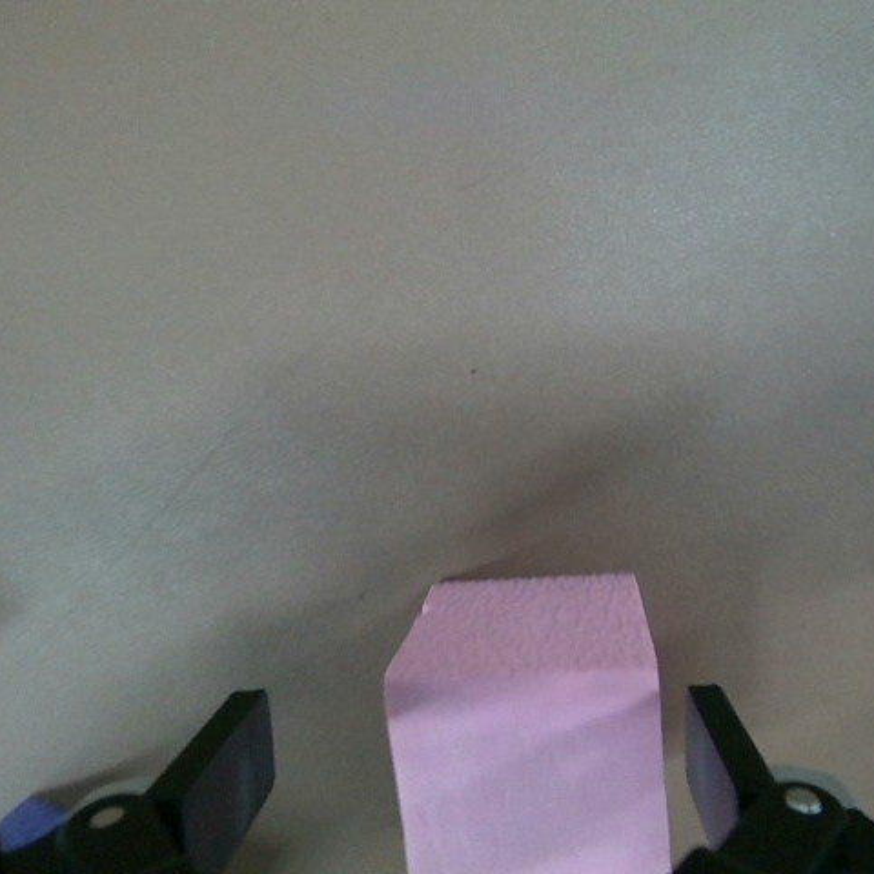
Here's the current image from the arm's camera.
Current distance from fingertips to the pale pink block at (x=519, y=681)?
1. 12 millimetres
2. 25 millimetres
2. 25 millimetres
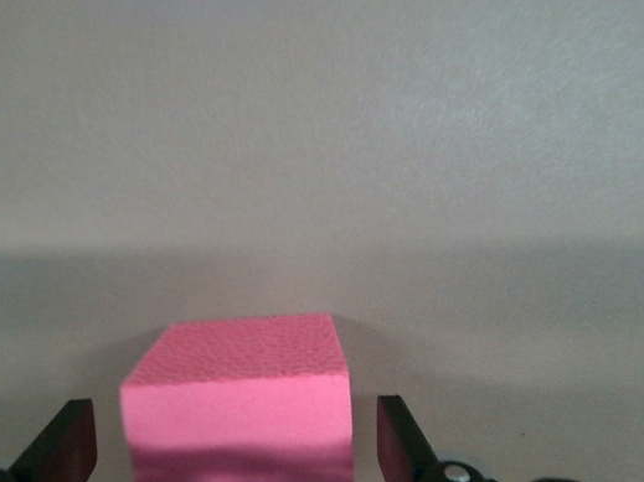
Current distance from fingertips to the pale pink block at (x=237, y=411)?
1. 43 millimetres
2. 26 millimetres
1. 43 millimetres
